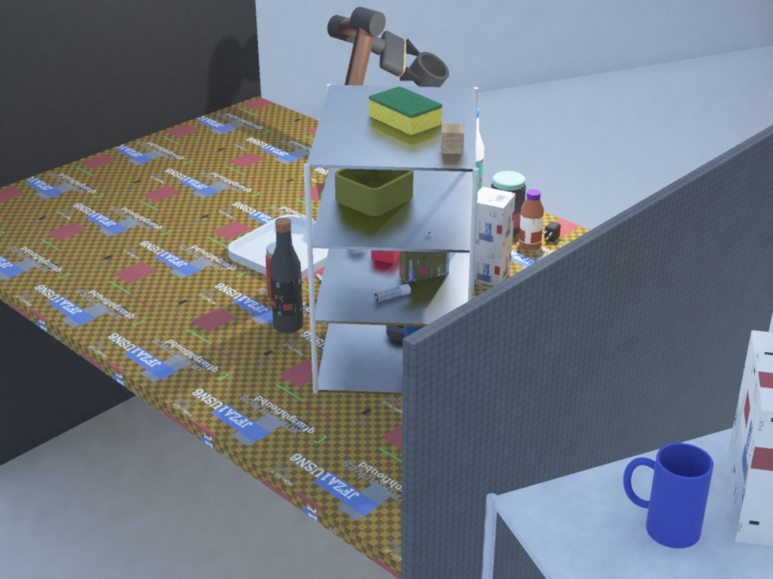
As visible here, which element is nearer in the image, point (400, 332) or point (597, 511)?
point (597, 511)

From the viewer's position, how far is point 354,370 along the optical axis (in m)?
2.160

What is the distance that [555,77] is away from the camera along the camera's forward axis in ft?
18.158

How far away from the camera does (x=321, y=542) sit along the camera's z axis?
9.464 ft

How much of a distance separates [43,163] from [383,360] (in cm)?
118.1

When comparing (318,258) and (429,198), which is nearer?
(429,198)

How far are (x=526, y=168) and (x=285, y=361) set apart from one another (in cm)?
270.3

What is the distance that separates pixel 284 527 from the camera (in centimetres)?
293.1

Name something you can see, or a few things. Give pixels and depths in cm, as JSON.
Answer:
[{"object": "sponge", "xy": [405, 110], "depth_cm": 197.1}, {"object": "box", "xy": [423, 264], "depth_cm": 213.4}]

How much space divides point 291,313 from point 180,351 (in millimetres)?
223

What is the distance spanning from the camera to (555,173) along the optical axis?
467.3 centimetres

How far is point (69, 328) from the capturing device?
229.3 cm

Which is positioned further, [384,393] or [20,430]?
[20,430]

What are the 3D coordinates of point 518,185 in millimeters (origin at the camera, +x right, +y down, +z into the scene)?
(289, -228, 2551)

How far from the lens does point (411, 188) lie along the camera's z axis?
6.855 feet

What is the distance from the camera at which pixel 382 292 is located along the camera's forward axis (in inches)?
81.79

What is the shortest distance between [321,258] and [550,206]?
2.102 metres

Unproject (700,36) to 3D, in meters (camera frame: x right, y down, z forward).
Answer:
(1.547, -1.246, 5.749)
